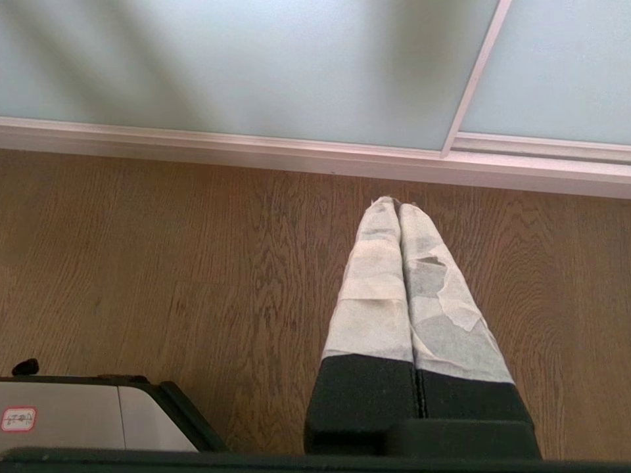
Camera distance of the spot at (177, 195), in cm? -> Maybe 82 centimetres.
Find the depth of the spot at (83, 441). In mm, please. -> Roughly 459 millimetres.
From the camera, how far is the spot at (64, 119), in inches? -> Its depth is about 31 inches.
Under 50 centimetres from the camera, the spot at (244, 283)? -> Nope.
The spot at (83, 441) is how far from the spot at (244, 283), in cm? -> approx 35 centimetres
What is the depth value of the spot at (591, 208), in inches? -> The depth is 31 inches.
